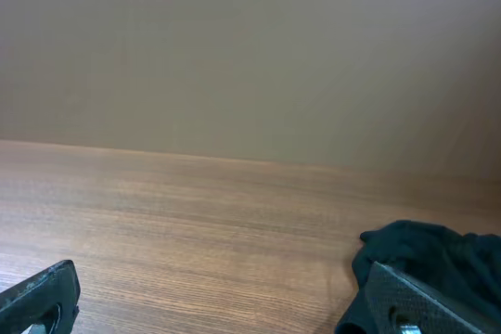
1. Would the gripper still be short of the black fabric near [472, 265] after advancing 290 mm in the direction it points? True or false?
False
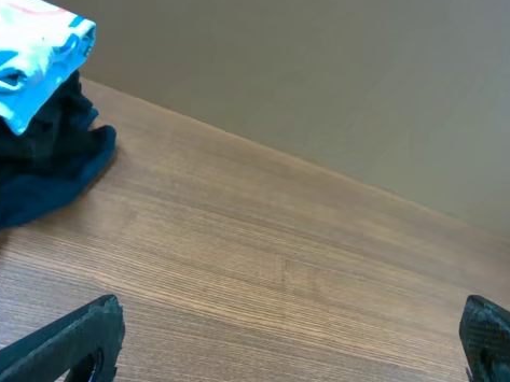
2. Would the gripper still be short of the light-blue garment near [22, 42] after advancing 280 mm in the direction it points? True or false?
False
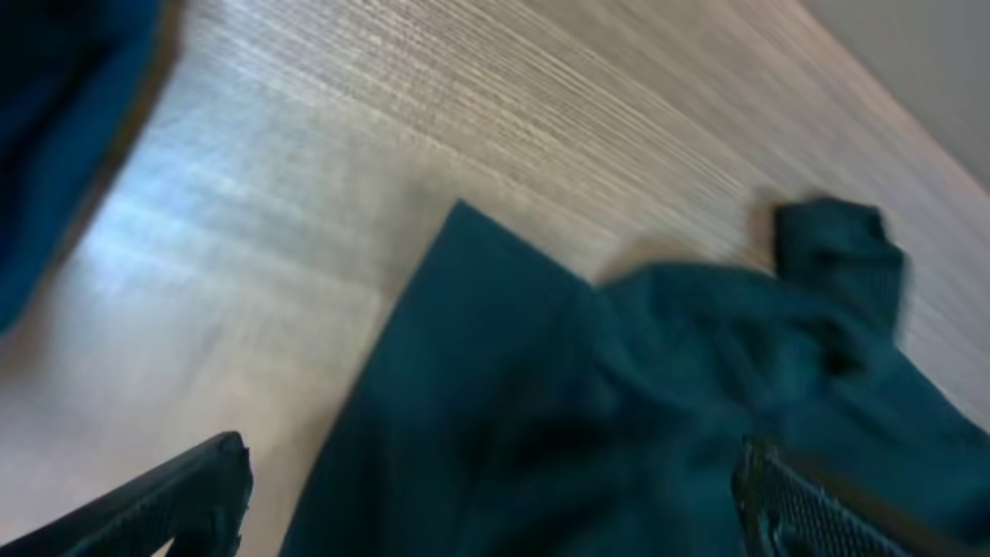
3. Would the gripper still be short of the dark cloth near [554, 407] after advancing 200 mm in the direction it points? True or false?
False
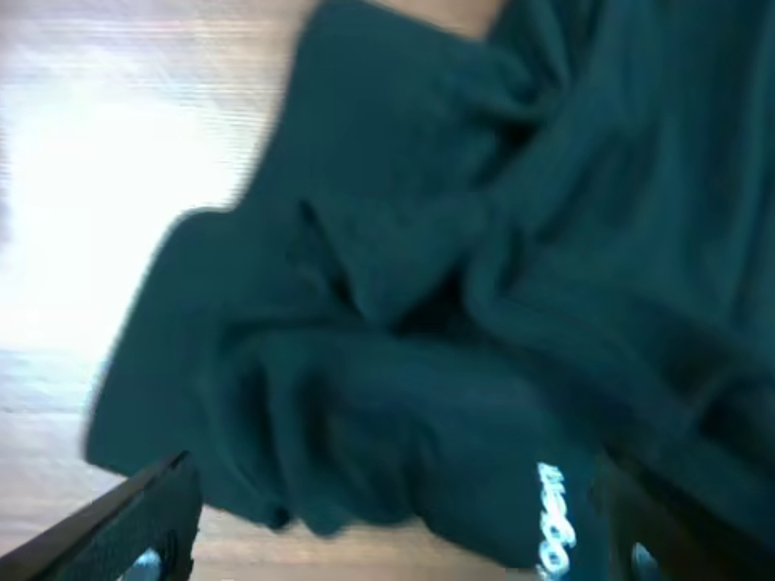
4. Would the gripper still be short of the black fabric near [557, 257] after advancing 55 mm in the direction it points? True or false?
True
